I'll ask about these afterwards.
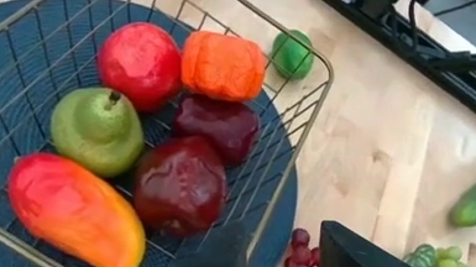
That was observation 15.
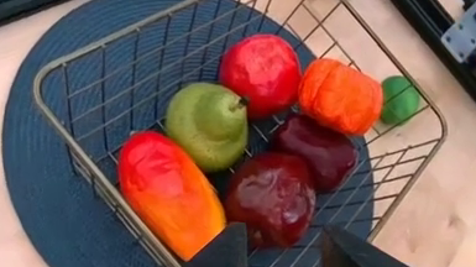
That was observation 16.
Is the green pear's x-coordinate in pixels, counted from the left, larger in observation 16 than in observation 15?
Yes.
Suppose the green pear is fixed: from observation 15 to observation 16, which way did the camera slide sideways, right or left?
Left.
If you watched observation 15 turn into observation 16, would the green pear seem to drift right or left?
Right.
